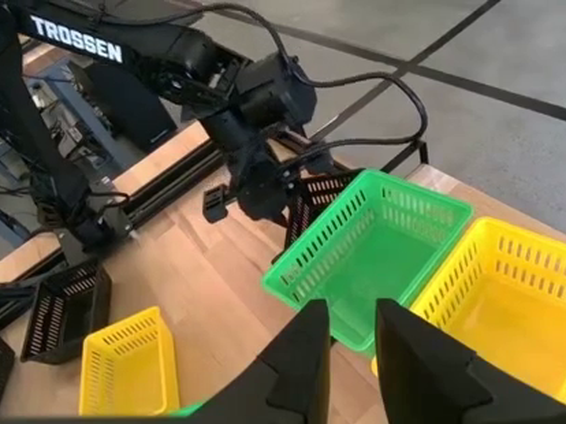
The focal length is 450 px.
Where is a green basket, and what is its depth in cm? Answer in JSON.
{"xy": [368, 253], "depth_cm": 42.8}
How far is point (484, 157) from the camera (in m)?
1.601
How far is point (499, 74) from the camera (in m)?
1.861
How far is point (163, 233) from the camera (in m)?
0.783
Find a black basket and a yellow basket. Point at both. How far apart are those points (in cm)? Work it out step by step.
Black basket: pixel (73, 296), depth ≈ 74.7 cm
Yellow basket: pixel (127, 363), depth ≈ 62.5 cm
Gap in the image plane ≈ 16.4 cm
Depth gap = 74.7 − 62.5 = 12.2 cm
Total distance = √(gap in the image plane² + depth gap²) = √(16.4² + 12.2²) = 20.4 cm
